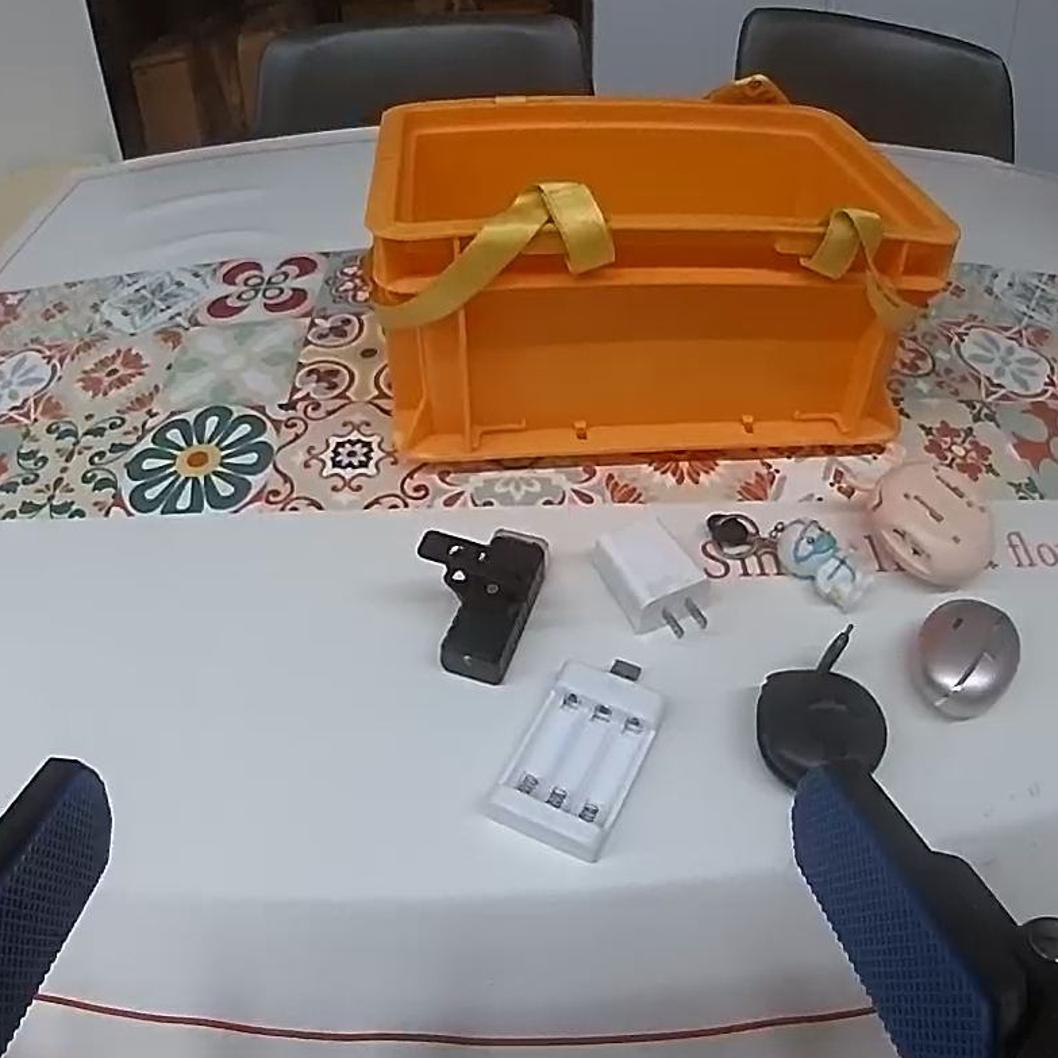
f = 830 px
Input: The white battery charger vs the empty orange crate @ (651,289): which is smaller in real life?
Output: the white battery charger
Input: Moving the black clip mount toward the white plug: is that a move to the left or to the right in this view?
Output: right
Input: Would a person carrying the silver case @ (969,657) over to the black clip mount have to move it toward the right or the left side of the photo?
Output: left
